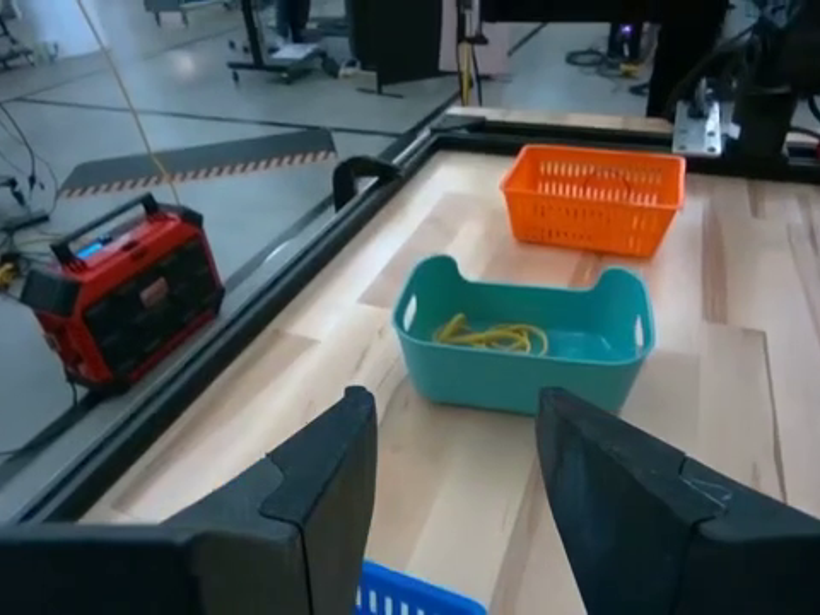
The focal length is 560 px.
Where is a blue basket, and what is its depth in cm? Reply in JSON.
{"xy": [397, 588], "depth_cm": 21.4}
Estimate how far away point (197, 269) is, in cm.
173.1
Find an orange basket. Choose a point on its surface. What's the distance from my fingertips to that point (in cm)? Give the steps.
Where the fingertips would meet: pixel (459, 409), depth ≈ 11.0 cm
Orange basket: pixel (614, 207), depth ≈ 46.5 cm
Ahead = object depth - fingertip depth = 46.5 - 11.0 = 35.5 cm
Right of the fingertips ≈ 16.3 cm
Down from the fingertips ≈ -10.8 cm
Straight-line distance = √(ahead² + right² + down²) = √(35.5² + 16.3² + (-10.8)²) = 40.5 cm
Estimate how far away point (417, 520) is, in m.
0.30
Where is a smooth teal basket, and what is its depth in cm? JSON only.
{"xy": [595, 322], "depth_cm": 38.6}
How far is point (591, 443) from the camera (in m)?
0.08
